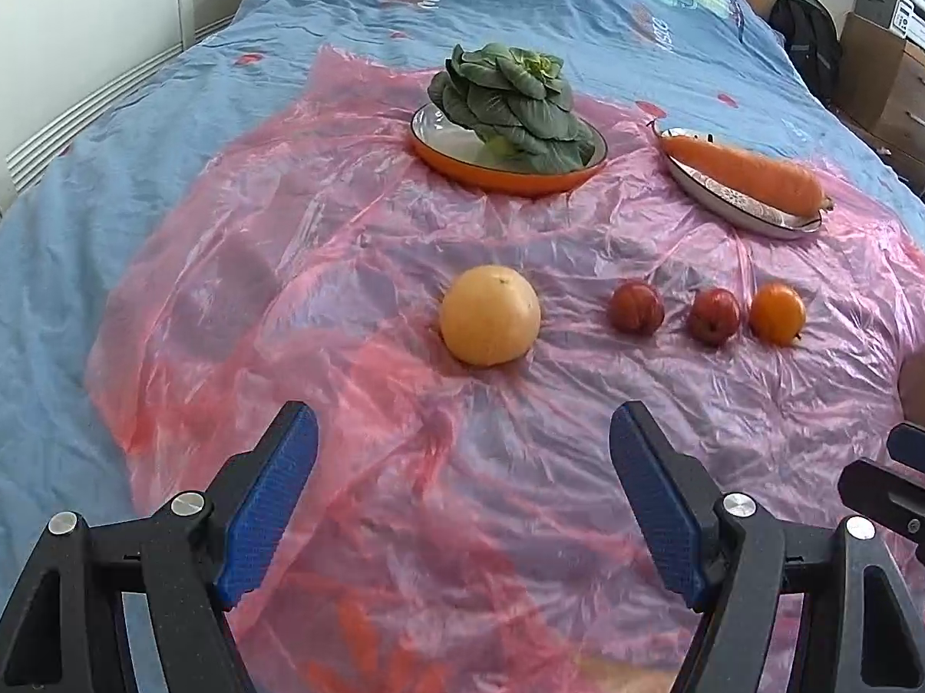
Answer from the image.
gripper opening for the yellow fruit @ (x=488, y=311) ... 5.0 cm
